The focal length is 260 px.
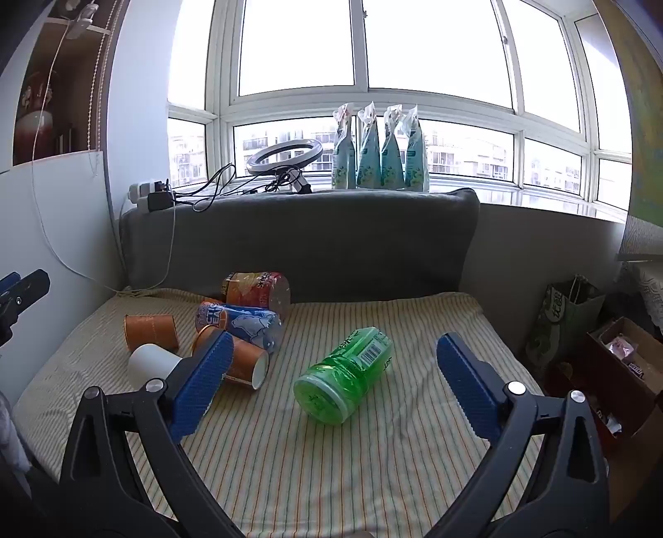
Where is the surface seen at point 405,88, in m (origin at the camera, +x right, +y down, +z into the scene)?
(0.364, -0.873, 1.032)

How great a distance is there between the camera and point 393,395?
265mm

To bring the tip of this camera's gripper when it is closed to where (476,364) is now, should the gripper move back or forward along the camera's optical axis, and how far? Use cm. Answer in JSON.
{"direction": "back", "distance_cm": 5.4}

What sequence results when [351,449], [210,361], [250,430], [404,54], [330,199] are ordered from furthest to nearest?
1. [404,54]
2. [330,199]
3. [250,430]
4. [351,449]
5. [210,361]

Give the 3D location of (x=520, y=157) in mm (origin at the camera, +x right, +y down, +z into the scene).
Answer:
(1044, -583, 1049)

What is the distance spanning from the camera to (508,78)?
0.914 metres

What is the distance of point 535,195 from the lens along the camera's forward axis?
3.613 ft

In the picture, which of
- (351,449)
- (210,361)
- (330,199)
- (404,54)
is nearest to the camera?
(210,361)

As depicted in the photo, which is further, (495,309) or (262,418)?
(495,309)

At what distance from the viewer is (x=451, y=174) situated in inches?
46.52

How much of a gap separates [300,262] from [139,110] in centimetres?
72.0

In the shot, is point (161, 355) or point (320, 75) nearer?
point (161, 355)

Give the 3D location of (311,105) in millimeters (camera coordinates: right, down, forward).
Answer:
(-100, -748, 1051)

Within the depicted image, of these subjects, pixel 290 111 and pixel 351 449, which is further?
pixel 290 111

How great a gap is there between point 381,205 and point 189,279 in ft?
1.436

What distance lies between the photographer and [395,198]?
0.453 m

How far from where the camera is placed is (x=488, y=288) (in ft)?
1.662

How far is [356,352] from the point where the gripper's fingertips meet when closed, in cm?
14.9

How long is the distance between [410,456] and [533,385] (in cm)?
19.1

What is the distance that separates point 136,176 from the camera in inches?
22.67

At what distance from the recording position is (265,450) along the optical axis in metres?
0.198

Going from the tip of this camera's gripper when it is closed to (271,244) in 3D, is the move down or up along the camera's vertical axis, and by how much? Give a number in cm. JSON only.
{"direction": "up", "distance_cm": 7.0}

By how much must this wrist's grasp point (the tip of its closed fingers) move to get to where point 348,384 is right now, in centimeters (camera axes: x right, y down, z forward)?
(1.4, 8.1, 9.7)

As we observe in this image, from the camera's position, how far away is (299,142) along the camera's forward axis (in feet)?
2.697

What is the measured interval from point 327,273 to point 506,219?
39.9 centimetres

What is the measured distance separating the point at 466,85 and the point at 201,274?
1478mm

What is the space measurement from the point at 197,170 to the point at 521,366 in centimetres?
135.3
